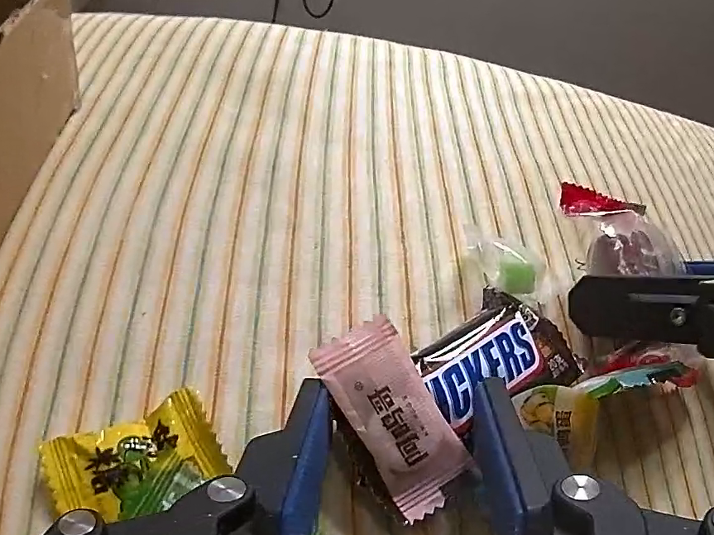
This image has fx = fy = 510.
Let me know whether the pink sachet at pixel column 393, row 424 exceeds 4cm in width.
Answer:
No.
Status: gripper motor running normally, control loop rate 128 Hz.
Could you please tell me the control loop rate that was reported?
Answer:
The reported control loop rate is 128 Hz.
So how far away from us is the pink sachet at pixel column 393, row 424 in this picture? Answer in a sentence.
Answer:
In this image, the depth of the pink sachet at pixel column 393, row 424 is roughly 11.3cm.
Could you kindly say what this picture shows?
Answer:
The picture shows a gripper reaching towards assorted wrapped sweets on a striped cloth.
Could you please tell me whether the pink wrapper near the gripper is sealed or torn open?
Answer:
The pink wrapper appears to be sealed.
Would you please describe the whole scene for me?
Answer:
Several wrapped sweets, including a Snickers bar, a pink packet and a yellow packet, lie on a striped cloth surface. Dark gripper fingers with blue inner pads reach in from the bottom edge, and another dark gripper-like part is visible at the right. Part of a cardboard box can be seen at the upper left.
